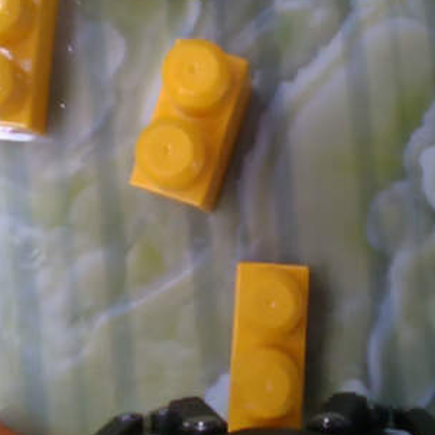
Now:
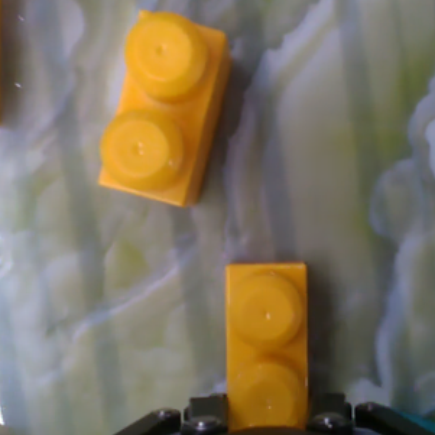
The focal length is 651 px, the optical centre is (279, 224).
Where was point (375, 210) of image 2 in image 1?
[371, 226]
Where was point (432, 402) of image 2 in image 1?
[418, 405]
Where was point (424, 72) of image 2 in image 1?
[419, 107]
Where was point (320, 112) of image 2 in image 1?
[326, 136]
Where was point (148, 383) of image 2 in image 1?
[158, 373]
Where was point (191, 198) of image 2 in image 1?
[208, 203]
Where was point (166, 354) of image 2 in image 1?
[177, 347]
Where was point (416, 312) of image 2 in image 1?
[406, 321]
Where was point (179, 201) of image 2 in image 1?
[199, 202]
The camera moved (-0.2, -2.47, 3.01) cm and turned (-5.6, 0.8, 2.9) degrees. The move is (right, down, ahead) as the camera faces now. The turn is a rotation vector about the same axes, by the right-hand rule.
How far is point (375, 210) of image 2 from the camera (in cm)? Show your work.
In image 1: (371, 226)
Lens distortion: small
Corrected for the turn = (371, 226) rotated by (5.6, -0.8, -2.9) degrees = (361, 158)
Shift in y = 158 − 210 = -52 px
Pixels from centre = 158 − 224 = -66 px
Depth = (focal length × move down − pixels from centre × move ahead) ÷ shift = (651 × (-2.47) − (-66) × 3.01) ÷ (-52) = (-1607.97 − (-198.66)) ÷ (-52) = -1409.31 ÷ (-52) = 27.1 cm
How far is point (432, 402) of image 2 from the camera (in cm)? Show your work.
In image 1: (418, 405)
Lens distortion: small
Corrected for the turn = (418, 405) rotated by (5.6, -0.8, -2.9) degrees = (413, 331)
Shift in y = 331 − 402 = -71 px
Pixels from centre = 331 − 224 = 107 px
Depth = (focal length × move down − pixels from centre × move ahead) ÷ shift = (651 × (-2.47) − 107 × 3.01) ÷ (-71) = (-1607.97 − 322.07) ÷ (-71) = -1930.04 ÷ (-71) = 27.2 cm
